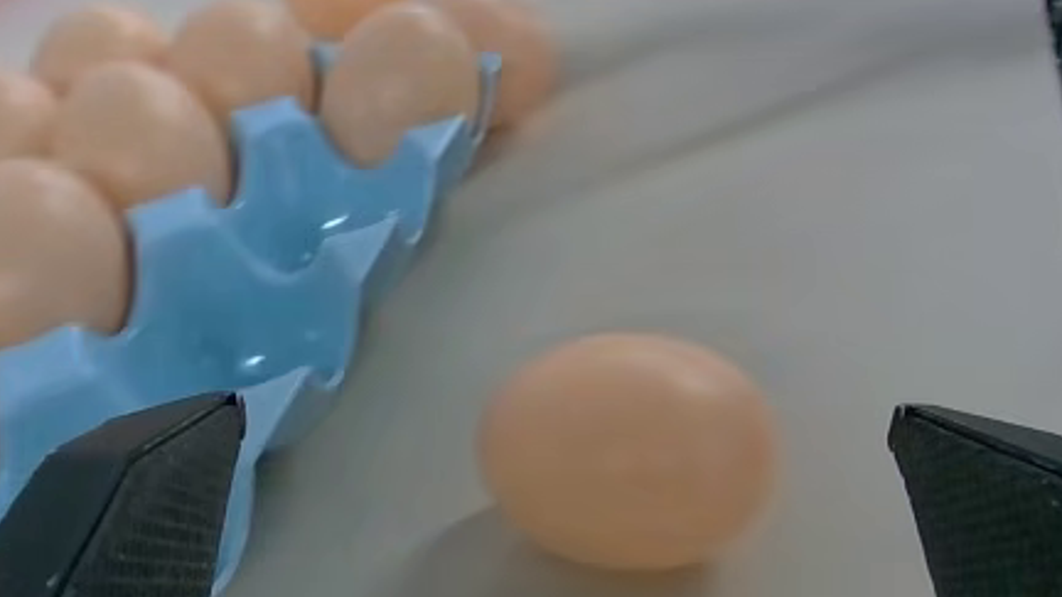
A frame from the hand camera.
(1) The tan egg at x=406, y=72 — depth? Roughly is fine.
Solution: About 24 cm.
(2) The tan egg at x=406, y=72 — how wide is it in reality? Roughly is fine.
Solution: About 4 cm.
